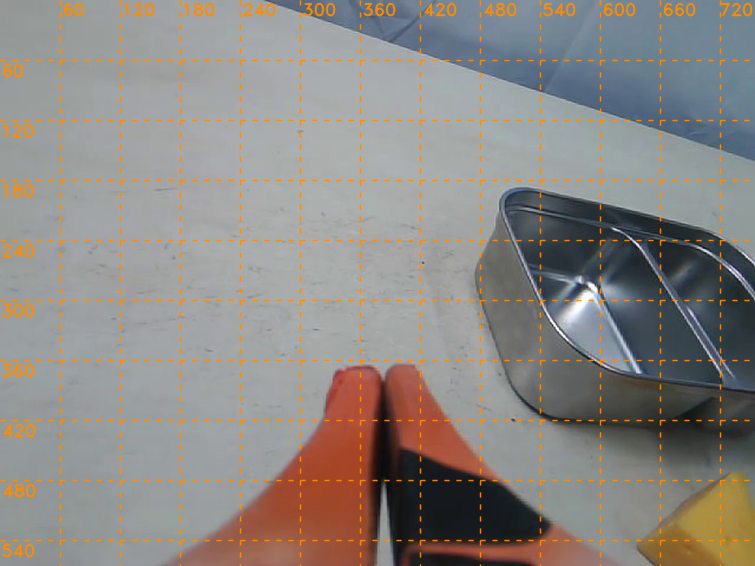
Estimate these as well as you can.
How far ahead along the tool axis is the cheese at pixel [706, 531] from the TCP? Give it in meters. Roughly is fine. 0.11
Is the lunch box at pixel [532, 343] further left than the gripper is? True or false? false
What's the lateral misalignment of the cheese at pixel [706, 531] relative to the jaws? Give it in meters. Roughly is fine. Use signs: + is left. -0.15
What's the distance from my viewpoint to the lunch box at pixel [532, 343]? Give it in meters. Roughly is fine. 0.30
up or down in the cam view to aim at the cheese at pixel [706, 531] down
